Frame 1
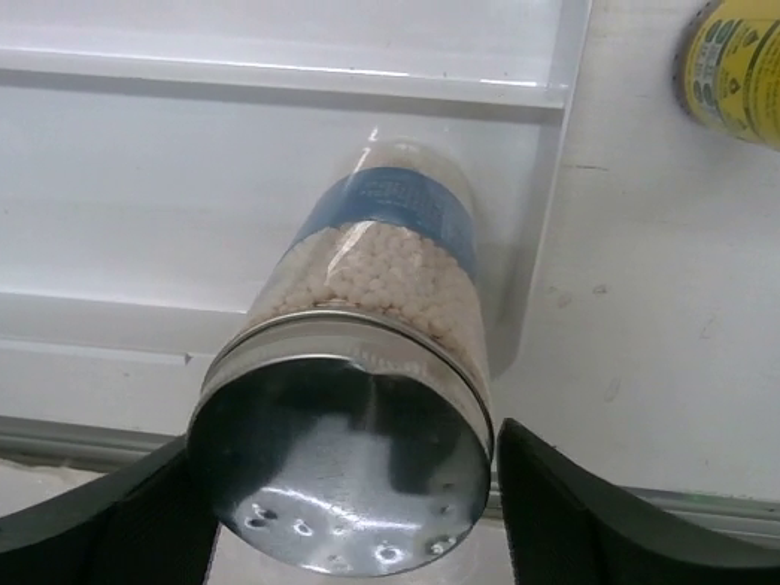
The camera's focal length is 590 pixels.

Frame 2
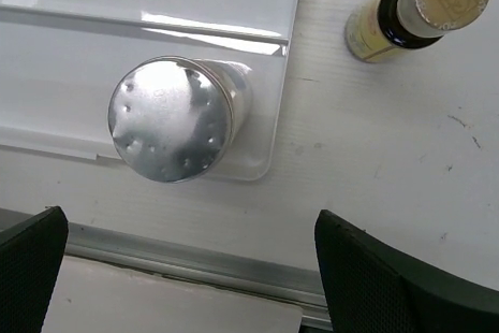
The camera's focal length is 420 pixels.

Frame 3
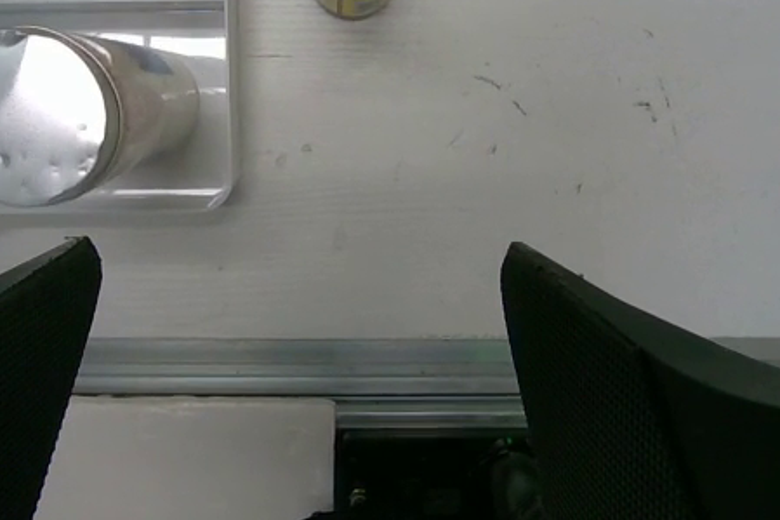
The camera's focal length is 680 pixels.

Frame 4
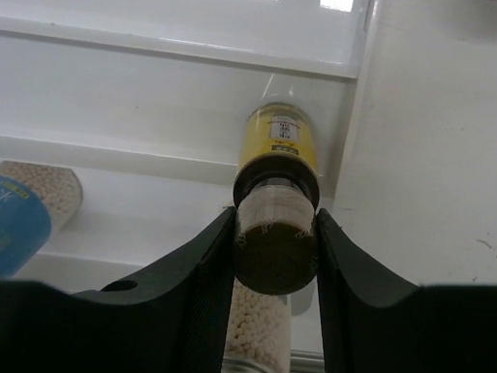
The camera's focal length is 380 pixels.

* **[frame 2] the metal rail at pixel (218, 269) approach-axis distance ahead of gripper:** 9.0 cm
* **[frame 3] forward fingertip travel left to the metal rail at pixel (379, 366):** 8.2 cm
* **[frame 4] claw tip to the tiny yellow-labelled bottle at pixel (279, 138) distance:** 4.0 cm
